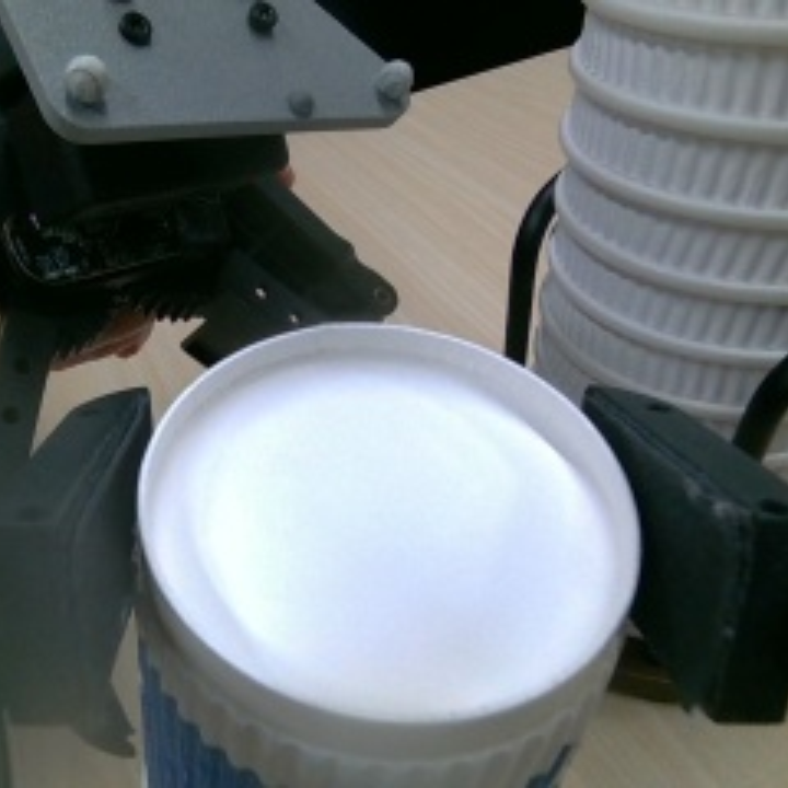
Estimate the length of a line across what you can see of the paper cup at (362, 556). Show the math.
Physical span ≈ 4.9 cm
Endpoints: (146, 556), (638, 556)
Apparent span = 638 - 146 = 492 px
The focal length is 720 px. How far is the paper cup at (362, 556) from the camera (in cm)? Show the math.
Distance = focal length × physical span / apparent span = 720 × 4.9 / 492 = 7.2 cm
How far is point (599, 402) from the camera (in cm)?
9.2
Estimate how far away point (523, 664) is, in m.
0.065
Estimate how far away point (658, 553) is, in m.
0.080
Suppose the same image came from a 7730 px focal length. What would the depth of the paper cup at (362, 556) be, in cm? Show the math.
Distance = focal length × physical span / apparent span = 7730 × 4.9 / 492 = 77.0 cm
